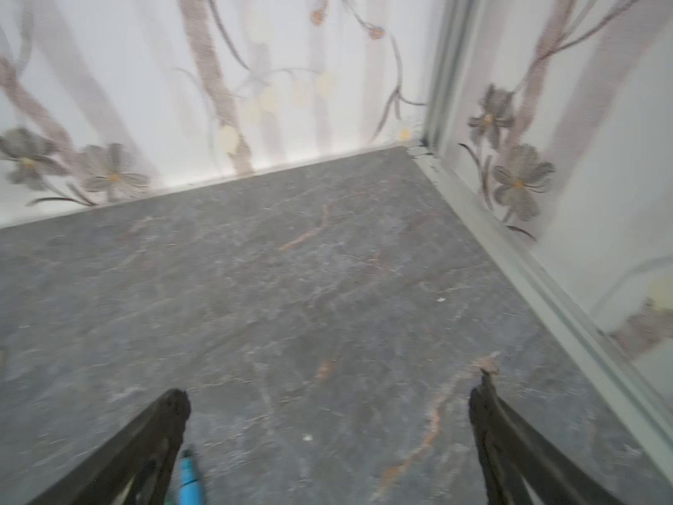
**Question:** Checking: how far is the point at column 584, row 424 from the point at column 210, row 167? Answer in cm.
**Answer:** 58.9

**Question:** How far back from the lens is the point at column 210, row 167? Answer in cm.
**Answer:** 51.2

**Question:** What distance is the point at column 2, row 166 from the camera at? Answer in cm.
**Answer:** 41.4

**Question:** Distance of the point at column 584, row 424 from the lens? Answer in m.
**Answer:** 0.268

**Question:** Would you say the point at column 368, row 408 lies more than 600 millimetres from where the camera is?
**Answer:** No.

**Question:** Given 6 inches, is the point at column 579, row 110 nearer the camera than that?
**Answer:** No.

